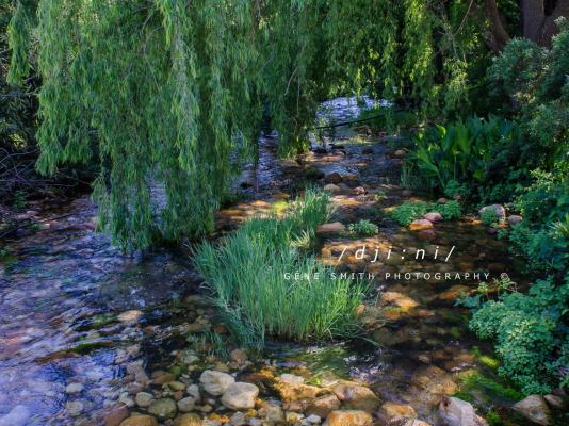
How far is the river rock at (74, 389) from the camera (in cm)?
371.2
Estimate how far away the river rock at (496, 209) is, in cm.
662.9
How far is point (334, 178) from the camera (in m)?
8.81
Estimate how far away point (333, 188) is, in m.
8.33
